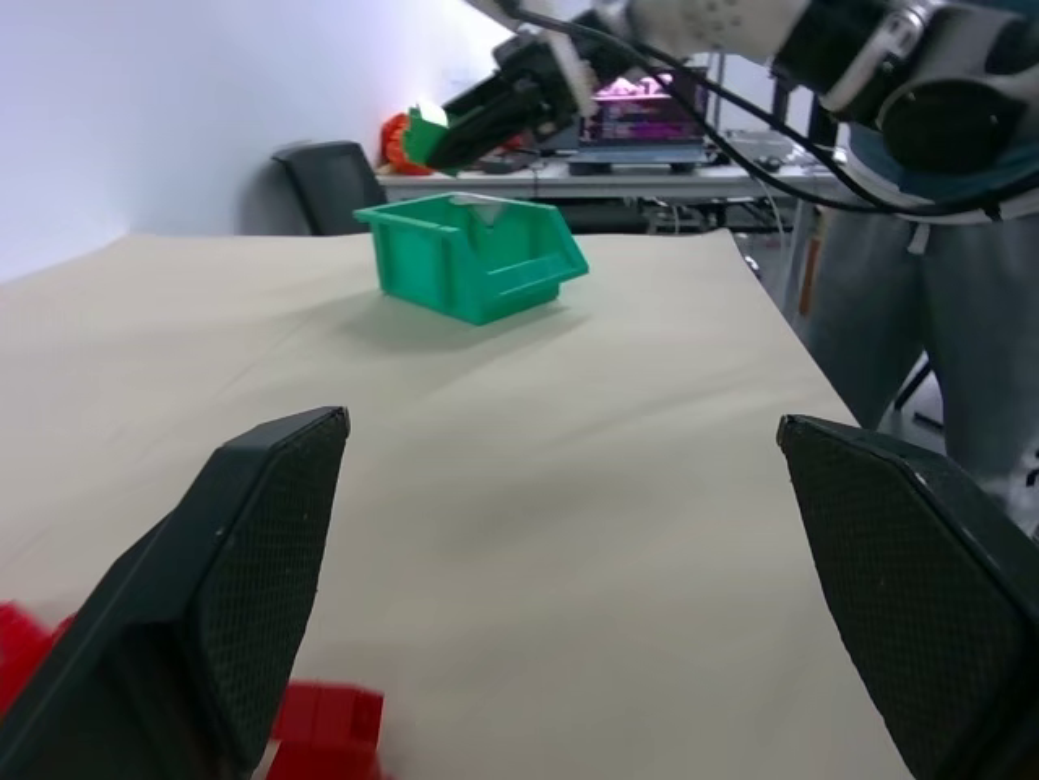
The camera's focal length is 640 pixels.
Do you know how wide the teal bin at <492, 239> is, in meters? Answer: It measures about 0.179 meters.
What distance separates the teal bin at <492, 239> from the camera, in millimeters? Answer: Somewhere near 602 millimeters.
